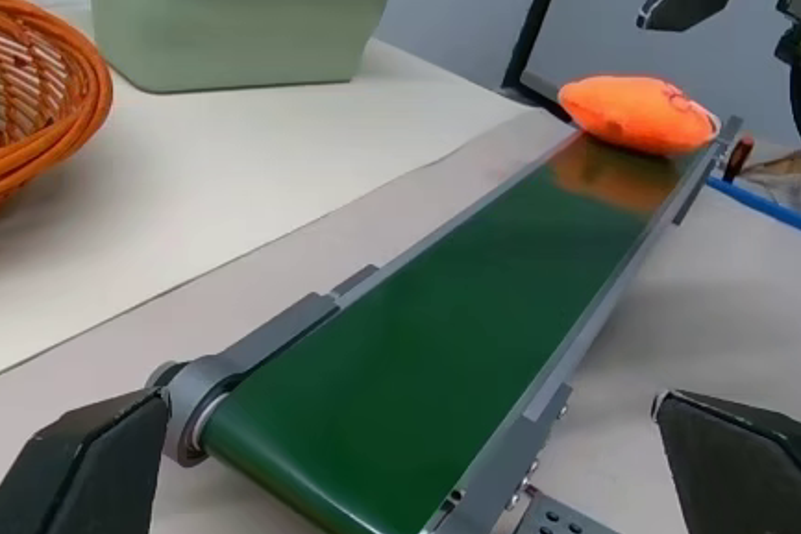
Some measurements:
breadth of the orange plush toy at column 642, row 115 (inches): 2.1
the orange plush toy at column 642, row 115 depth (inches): 20.7
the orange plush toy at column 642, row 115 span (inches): 4.8
